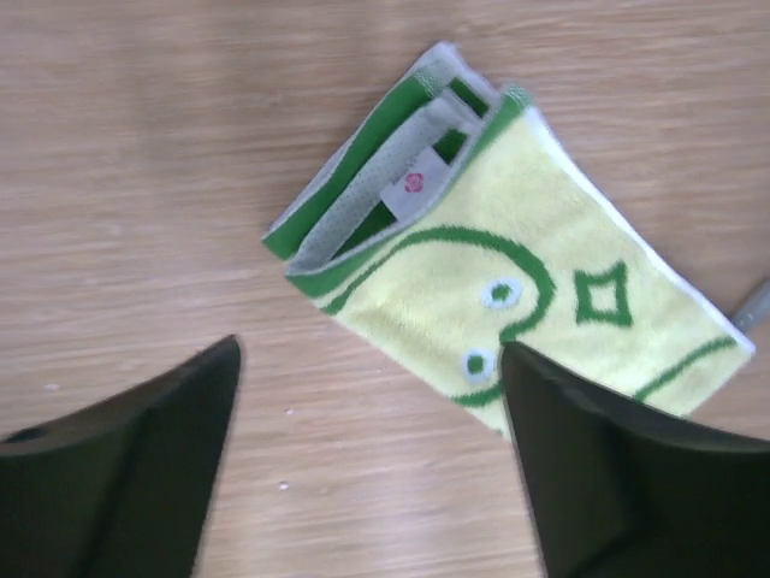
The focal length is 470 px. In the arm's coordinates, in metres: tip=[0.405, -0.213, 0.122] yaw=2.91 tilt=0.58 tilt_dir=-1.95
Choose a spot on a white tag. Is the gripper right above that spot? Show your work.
White tag: pixel (404, 195)
Where the gripper would land: (360, 280)
Gap right in the image ≈ 0.021 m
Gap up in the image ≈ 0.038 m
Image right, in the arm's axes = (cos(yaw), sin(yaw)) = (cos(2.91), sin(2.91)) = (-0.973, 0.230)
Image up, in the arm's axes = (-sin(yaw), cos(yaw)) = (-0.230, -0.973)
Move = gap right × image right + gap up × image up = 0.021 × (-0.973, 0.230) + 0.038 × (-0.230, -0.973) = (-0.029, -0.032) m
New position = tip + move = (0.405, -0.213) + (-0.029, -0.032) = (0.376, -0.245) m
Length of the move = √((-0.029)² + (-0.032)²) = 0.043 m
Lined up (within 0.02 m)? 0.043 ≥ 0.02, so no
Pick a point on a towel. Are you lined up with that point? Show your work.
Towel: pixel (450, 235)
Where the gripper would land: (360, 280)
Gap right in the image ≈ 0.044 m
Gap up in the image ≈ 0.020 m
Image right, in the arm's axes = (cos(yaw), sin(yaw)) = (cos(2.91), sin(2.91)) = (-0.973, 0.230)
Image up, in the arm's axes = (-sin(yaw), cos(yaw)) = (-0.230, -0.973)
Move = gap right × image right + gap up × image up = 0.044 × (-0.973, 0.230) + 0.020 × (-0.230, -0.973) = (-0.047, -0.009) m
New position = tip + move = (0.405, -0.213) + (-0.047, -0.009) = (0.358, -0.222) m
Length of the move = √((-0.047)² + (-0.009)²) = 0.048 m
Lined up (within 0.02 m)? 0.048 ≥ 0.02, so no
